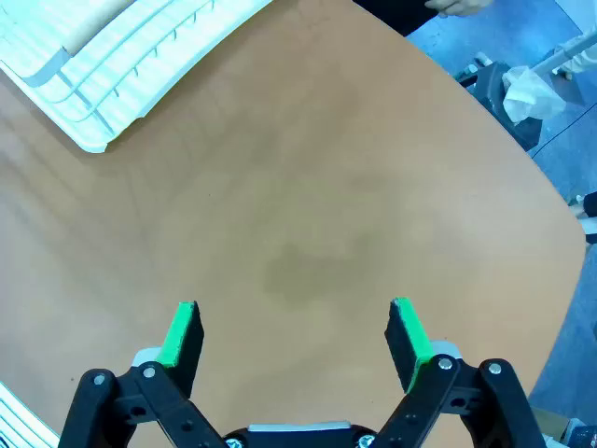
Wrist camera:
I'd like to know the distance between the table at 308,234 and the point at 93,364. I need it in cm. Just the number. 24.9
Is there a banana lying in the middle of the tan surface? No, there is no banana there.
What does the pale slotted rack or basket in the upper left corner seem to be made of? Plastic
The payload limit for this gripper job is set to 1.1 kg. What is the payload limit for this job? 1.1 kg
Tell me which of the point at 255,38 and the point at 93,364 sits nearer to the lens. point at 93,364
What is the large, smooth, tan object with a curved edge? A table
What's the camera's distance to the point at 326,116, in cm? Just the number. 32.8
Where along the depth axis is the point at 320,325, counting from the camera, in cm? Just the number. 30.9
